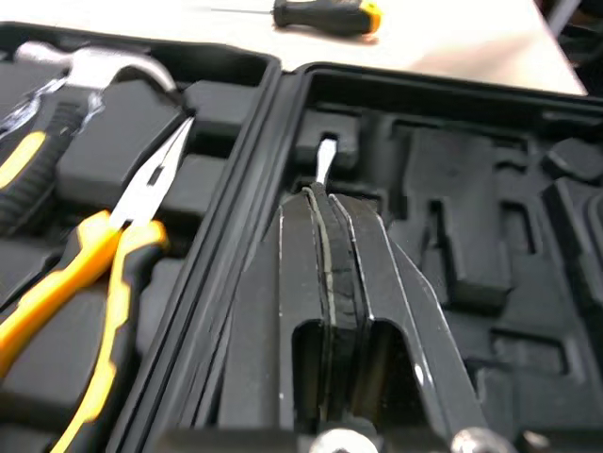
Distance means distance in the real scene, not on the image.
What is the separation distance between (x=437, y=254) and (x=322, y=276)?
107mm

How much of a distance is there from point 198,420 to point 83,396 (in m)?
0.038

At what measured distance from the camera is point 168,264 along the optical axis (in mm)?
136

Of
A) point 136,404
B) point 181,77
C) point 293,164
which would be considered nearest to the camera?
point 136,404

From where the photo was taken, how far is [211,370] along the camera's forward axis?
112mm

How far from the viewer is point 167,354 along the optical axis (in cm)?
11.3

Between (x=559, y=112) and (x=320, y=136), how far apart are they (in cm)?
12.9

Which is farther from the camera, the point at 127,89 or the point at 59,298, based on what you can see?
the point at 127,89

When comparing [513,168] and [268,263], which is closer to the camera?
[268,263]

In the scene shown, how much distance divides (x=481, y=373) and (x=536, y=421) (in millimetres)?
25

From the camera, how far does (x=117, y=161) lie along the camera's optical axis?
6.37 inches

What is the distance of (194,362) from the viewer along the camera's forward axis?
0.113m

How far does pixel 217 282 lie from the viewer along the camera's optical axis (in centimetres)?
12.8

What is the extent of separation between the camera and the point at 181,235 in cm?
15.5

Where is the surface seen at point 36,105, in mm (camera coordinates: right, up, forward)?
(-129, 59, 180)

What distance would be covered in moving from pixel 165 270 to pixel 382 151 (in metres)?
0.123

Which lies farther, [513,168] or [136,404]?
[513,168]

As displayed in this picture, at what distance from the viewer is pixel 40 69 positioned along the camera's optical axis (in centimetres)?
19.8

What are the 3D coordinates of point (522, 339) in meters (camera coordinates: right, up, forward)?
(0.086, -0.044, 0.142)

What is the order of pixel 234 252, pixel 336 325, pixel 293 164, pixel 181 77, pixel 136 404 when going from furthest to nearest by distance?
pixel 181 77 → pixel 293 164 → pixel 234 252 → pixel 136 404 → pixel 336 325

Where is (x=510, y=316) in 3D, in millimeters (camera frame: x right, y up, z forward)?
(82, -35, 144)

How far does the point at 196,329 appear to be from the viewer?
119mm

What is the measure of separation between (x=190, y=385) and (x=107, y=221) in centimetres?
7.3
